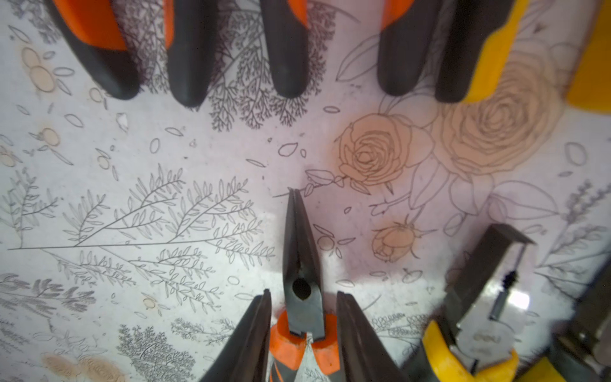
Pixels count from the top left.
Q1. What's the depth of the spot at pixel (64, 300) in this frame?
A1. 13.8 cm

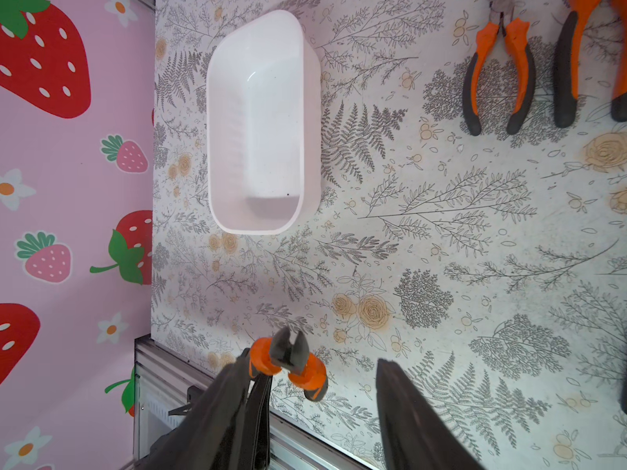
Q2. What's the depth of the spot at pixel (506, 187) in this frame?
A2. 25.7 cm

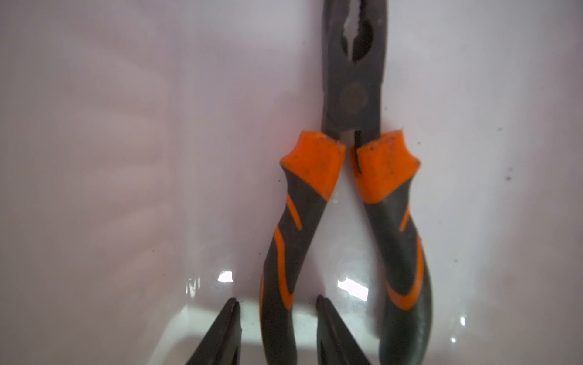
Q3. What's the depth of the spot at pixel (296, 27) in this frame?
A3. 6.7 cm

